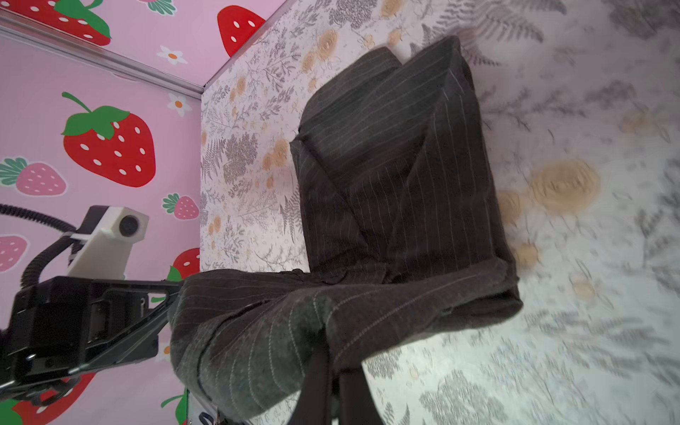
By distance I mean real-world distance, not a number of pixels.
Judging from the image, how far is the spot at 165,233 from the spot at 524,121? Answer in a sentence.

Going straight from the spot at 165,233 to the spot at 524,121 covers 78.5 centimeters.

In this picture, how far from the camera is the spot at 427,58? Answer in a sentence.

Measured from the camera, the spot at 427,58 is 23.6 centimeters away.

Depth reading at the spot at 262,171? Answer in a sentence.

From the lens, the spot at 262,171 is about 46.2 centimeters away.

